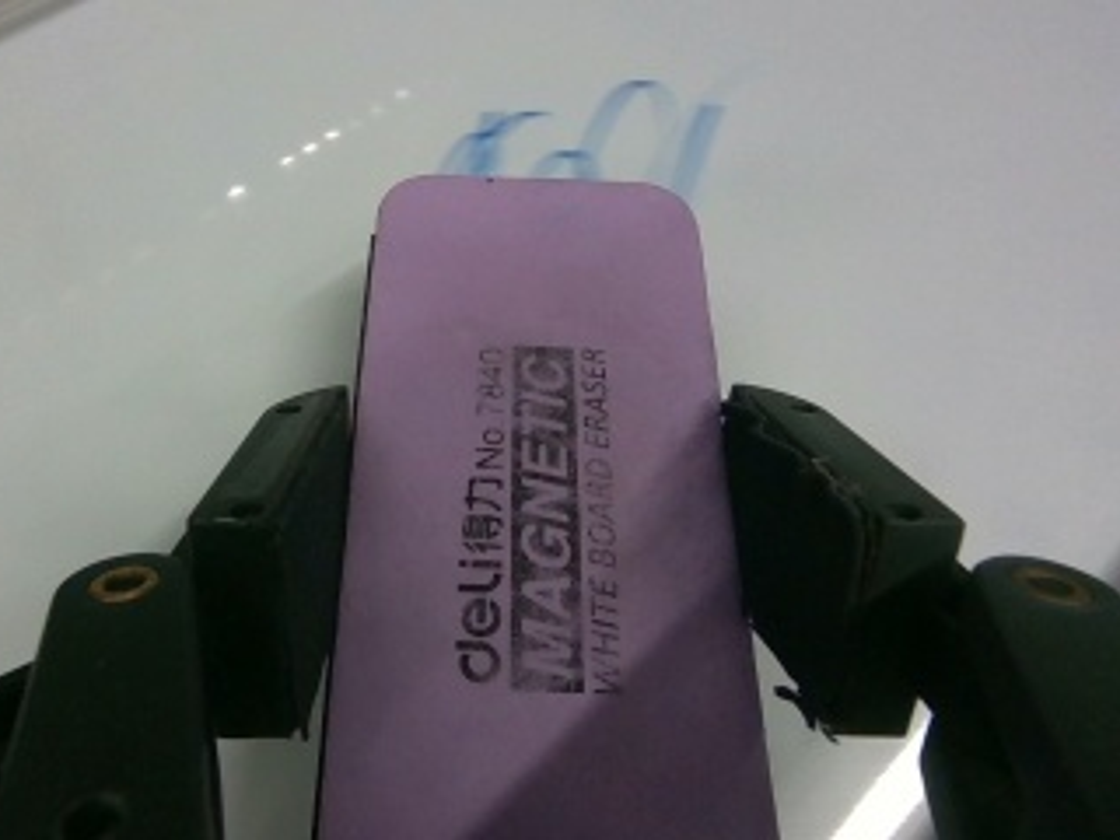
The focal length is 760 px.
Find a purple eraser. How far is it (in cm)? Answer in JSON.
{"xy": [544, 701], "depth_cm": 7.6}
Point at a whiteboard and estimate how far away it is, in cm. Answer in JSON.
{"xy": [47, 253], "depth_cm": 14.5}
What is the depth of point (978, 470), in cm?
12.9
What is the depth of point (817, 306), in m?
0.143
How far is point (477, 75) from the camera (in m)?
0.168
